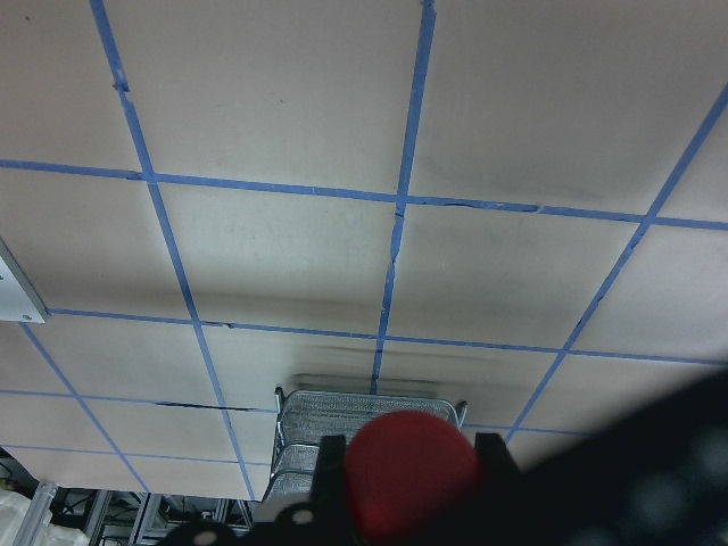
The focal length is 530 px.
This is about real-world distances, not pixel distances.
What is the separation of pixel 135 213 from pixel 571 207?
16.95 inches

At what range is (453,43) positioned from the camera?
38.8cm

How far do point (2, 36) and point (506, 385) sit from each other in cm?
69.0

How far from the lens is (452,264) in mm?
571

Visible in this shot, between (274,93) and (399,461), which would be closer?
(399,461)

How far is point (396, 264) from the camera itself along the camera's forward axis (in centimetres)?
57.5

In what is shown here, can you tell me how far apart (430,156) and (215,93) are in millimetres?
188

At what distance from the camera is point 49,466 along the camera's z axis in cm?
112.0

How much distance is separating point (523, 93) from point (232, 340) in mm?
480

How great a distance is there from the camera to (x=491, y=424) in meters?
0.859

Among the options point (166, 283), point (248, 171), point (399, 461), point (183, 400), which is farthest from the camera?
point (183, 400)

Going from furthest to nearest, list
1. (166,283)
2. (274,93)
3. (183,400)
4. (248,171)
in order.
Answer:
(183,400) → (166,283) → (248,171) → (274,93)

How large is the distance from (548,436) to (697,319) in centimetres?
34.8

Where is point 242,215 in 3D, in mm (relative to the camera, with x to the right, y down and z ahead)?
(-125, -60, 531)

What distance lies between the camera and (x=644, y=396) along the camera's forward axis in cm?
76.6

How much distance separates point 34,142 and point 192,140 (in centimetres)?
14.7

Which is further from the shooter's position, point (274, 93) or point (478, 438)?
point (274, 93)

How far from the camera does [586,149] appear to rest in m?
0.452

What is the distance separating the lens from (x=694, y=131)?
43.4 cm

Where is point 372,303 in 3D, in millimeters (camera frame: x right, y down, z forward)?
(6, 33, 631)

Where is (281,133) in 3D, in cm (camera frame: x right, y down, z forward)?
(-7.4, -12.2, 45.6)

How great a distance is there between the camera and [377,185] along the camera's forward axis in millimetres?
495

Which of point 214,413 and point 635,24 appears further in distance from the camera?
point 214,413
